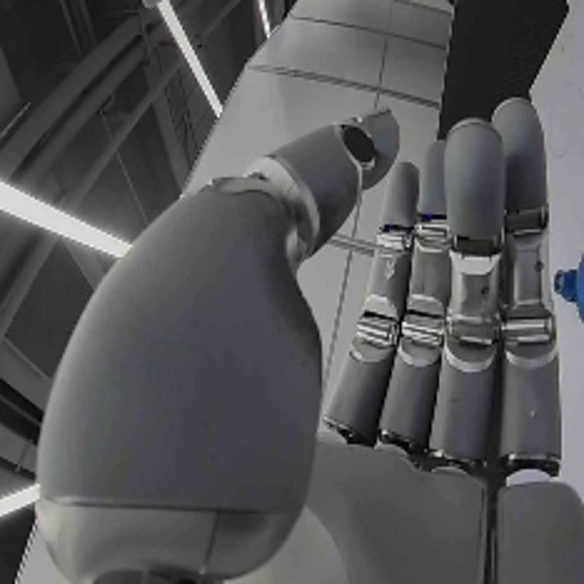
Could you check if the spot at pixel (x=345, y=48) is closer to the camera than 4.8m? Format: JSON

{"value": true}

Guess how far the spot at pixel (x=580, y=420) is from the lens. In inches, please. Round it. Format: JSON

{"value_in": 7}

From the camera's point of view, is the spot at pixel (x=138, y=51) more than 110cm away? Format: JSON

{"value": true}

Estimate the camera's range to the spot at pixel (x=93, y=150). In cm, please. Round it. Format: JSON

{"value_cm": 213}

